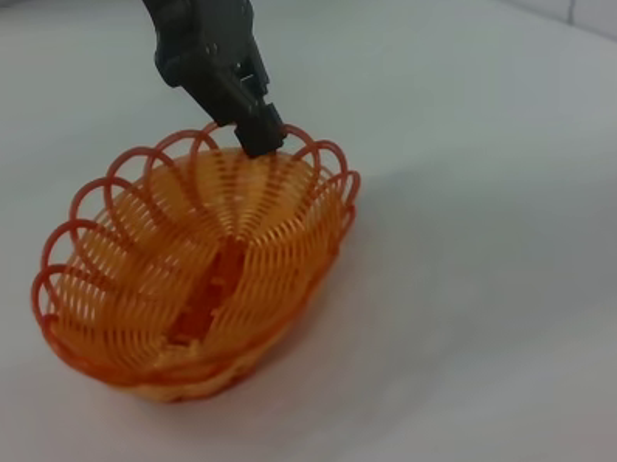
### Find the depth of the spot at (530, 68).
634 millimeters.

### Quick one: depth of the spot at (392, 406)?
388 millimeters.

### So how far away from us is the spot at (321, 16) in this picture?
769 millimeters.

